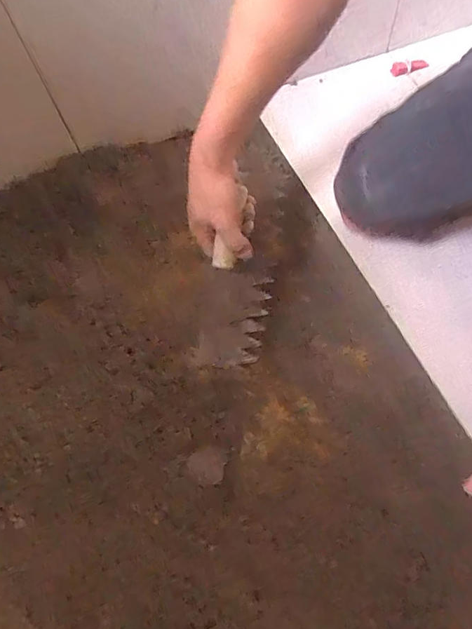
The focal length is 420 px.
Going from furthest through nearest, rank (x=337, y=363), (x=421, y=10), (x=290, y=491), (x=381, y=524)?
(x=421, y=10), (x=337, y=363), (x=290, y=491), (x=381, y=524)

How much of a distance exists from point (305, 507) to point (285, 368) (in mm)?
198

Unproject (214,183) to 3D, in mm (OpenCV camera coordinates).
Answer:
(-23, -145, 487)

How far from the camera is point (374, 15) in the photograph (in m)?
0.76

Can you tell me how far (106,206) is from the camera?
2.384 ft

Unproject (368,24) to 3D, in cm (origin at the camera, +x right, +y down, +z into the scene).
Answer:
(23.8, -51.3, 76.4)

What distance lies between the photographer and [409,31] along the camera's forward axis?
0.80m

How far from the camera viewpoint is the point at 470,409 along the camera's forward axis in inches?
19.93

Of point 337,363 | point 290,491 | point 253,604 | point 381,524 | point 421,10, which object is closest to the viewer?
point 253,604

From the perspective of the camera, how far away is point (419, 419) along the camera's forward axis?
1.791 feet

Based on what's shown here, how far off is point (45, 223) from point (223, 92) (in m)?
0.39

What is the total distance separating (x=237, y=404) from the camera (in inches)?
24.24

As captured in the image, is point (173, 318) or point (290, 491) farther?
point (173, 318)

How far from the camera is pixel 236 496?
549 millimetres

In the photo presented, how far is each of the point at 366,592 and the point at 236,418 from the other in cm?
26.9

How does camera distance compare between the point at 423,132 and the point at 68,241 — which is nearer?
the point at 423,132

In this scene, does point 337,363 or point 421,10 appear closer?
point 337,363

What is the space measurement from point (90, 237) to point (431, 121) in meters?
0.53

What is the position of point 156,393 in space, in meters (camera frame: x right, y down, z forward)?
(-0.110, 0.112, 0.594)

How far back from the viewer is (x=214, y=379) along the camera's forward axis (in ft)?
2.06

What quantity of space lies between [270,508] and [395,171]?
459 mm

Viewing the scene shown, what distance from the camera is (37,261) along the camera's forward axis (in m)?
0.69

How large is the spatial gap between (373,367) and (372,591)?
0.929ft
